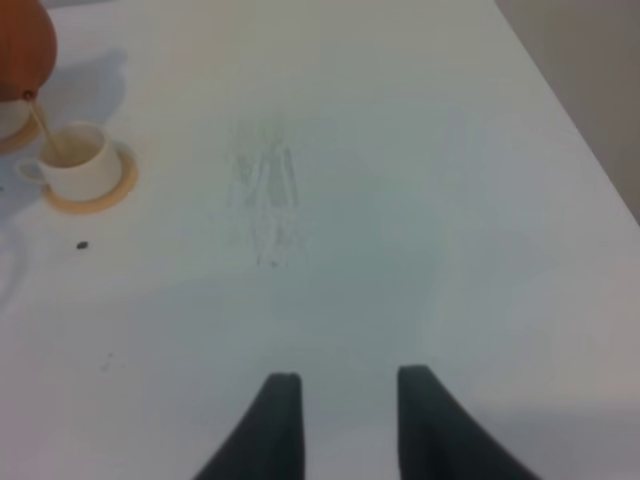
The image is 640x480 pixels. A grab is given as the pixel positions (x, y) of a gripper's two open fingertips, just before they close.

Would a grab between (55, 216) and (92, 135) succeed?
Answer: Yes

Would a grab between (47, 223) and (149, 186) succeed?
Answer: No

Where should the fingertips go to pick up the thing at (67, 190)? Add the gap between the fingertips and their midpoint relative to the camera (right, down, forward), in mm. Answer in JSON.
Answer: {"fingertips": [[35, 190], [132, 154]], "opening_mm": 77, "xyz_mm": [-183, -56, 477]}

